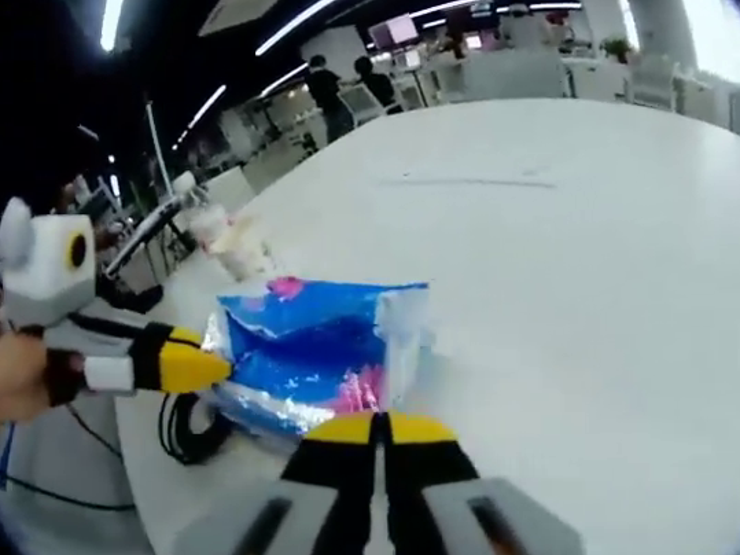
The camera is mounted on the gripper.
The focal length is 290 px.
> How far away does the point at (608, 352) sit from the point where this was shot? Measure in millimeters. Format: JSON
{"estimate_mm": 135}
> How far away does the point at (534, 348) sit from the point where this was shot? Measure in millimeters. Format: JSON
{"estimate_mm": 165}
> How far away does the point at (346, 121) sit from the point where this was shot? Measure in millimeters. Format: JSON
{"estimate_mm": 3145}
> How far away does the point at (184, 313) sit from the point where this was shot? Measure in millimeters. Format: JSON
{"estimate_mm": 409}
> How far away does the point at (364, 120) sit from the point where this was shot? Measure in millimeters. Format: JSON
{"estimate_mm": 2708}
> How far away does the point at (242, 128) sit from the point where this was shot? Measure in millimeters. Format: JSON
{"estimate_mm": 4417}
